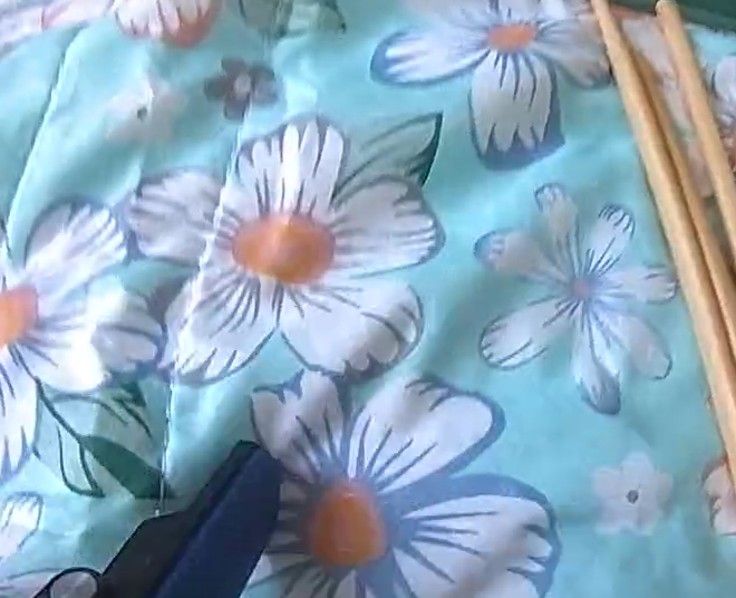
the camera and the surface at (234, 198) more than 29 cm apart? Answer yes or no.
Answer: no
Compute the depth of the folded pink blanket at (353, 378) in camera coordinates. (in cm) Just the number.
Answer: no folded pink blanket in this image
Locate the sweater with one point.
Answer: not found
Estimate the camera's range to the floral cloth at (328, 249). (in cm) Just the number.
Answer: 14.3
